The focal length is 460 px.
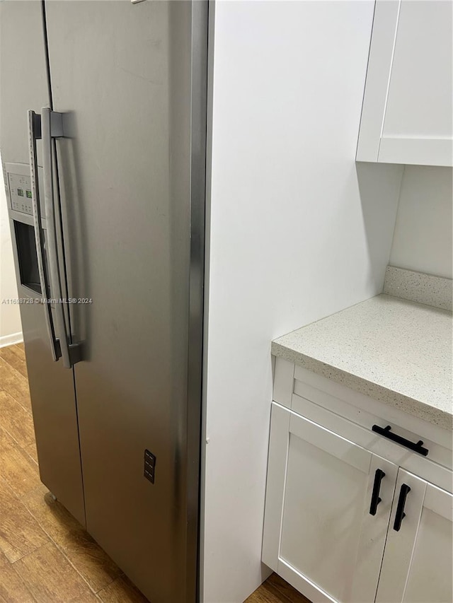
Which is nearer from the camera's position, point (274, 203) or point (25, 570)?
point (274, 203)

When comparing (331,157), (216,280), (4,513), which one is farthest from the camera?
(4,513)

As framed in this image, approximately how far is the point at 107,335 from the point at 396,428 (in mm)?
785

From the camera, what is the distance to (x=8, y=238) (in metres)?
3.05

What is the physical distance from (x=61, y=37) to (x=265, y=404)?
1.09 m

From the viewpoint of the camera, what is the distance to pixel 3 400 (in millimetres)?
2613

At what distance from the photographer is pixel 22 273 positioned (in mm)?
1561

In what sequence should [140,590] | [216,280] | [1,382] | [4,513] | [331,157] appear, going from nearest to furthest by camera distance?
[216,280], [331,157], [140,590], [4,513], [1,382]

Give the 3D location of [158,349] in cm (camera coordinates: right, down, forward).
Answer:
(-17, 12, 111)

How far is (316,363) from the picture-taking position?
3.85 ft

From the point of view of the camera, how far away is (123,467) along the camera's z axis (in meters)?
1.36

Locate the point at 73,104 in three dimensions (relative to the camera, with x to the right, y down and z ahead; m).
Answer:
(-0.38, -0.49, 1.13)

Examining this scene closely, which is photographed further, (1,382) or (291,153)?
(1,382)

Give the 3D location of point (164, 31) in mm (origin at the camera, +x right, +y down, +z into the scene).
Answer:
(-118, -515, 870)

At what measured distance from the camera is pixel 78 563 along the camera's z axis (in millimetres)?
1637

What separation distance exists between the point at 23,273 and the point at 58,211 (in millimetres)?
406

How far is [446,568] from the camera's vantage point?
1.06 m

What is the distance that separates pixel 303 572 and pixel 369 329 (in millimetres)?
785

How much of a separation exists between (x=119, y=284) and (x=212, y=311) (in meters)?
0.28

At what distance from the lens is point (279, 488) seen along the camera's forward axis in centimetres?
140

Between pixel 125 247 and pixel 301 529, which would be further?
pixel 301 529

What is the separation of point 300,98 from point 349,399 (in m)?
0.75

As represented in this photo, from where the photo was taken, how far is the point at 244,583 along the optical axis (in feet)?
4.88
